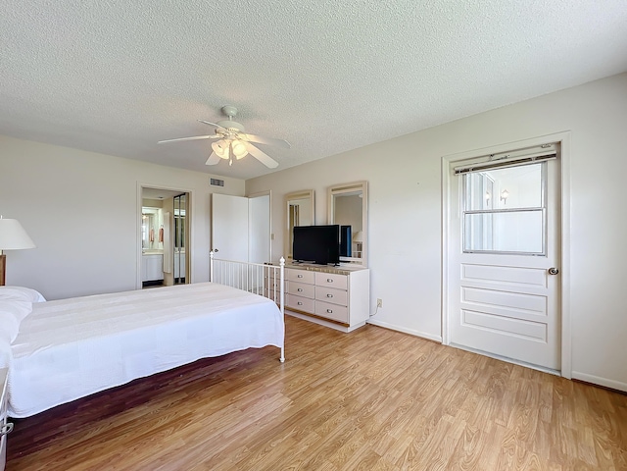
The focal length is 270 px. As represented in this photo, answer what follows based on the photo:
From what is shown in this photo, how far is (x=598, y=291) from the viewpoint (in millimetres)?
2119

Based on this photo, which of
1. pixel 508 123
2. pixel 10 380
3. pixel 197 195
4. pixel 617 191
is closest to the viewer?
pixel 10 380

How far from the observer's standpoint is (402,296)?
10.7 feet

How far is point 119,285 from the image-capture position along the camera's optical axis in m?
4.06

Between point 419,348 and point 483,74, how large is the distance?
256 centimetres

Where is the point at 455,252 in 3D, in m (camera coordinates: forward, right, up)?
(2.89, 1.54, -0.19)

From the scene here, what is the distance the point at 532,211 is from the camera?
2459 millimetres

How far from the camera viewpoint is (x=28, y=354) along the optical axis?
141 centimetres

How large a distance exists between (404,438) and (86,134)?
14.2 ft

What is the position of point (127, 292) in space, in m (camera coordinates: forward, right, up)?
(2.76, -1.93, -0.59)

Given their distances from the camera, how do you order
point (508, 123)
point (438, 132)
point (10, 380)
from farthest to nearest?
point (438, 132) → point (508, 123) → point (10, 380)

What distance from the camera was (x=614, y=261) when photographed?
2.05 meters

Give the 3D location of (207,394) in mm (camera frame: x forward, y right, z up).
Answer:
(2027, -809, -1211)

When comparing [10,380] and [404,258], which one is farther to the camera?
[404,258]

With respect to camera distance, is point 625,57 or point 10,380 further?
point 625,57

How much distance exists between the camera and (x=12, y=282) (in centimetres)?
331

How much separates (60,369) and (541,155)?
384cm

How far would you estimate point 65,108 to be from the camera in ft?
8.23

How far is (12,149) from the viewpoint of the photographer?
129 inches

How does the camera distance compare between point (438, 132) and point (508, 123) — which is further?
point (438, 132)

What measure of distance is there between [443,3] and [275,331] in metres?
2.56

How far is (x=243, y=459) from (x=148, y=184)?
13.9ft

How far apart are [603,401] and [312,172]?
3.89 m
